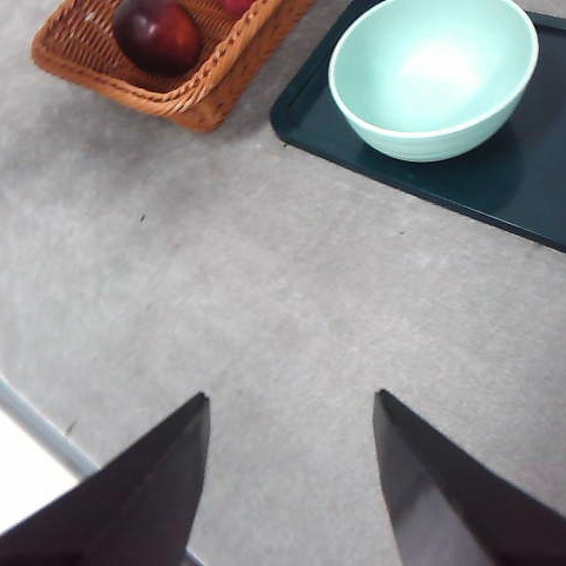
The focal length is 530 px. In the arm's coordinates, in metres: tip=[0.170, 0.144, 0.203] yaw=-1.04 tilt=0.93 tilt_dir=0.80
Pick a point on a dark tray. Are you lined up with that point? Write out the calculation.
Dark tray: pixel (564, 177)
Spot straight below the gripper: (404, 504)
Gap right in the image ≈ 0.114 m
Gap up in the image ≈ 0.179 m
Image right, in the arm's axes = (cos(yaw), sin(yaw)) = (cos(-1.04), sin(-1.04)) = (0.506, -0.862)
Image up, in the arm's axes = (-sin(yaw), cos(yaw)) = (0.862, 0.506)
Move = gap right × image right + gap up × image up = 0.114 × (0.506, -0.862) + 0.179 × (0.862, 0.506) = (0.212, -0.008) m
Target = tip + move = (0.170, 0.144) + (0.212, -0.008) = (0.382, 0.136) m
Length of the move = √(0.212² + (-0.008)²) = 0.212 m
Lined up (within 0.02 m)? 0.212 ≥ 0.02, so no
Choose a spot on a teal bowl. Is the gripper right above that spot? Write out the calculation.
Teal bowl: pixel (429, 76)
Spot straight below the gripper: (404, 504)
Gap right in the image ≈ 0.049 m
Gap up in the image ≈ 0.273 m
Image right, in the arm's axes = (cos(yaw), sin(yaw)) = (cos(-1.04), sin(-1.04)) = (0.506, -0.862)
Image up, in the arm's axes = (-sin(yaw), cos(yaw)) = (0.862, 0.506)
Move = gap right × image right + gap up × image up = 0.049 × (0.506, -0.862) + 0.273 × (0.862, 0.506) = (0.260, 0.096) m
Target = tip + move = (0.170, 0.144) + (0.260, 0.096) = (0.430, 0.240) m
Length of the move = √(0.260² + 0.096²) = 0.277 m
Lined up (within 0.02 m)? 0.277 ≥ 0.02, so no
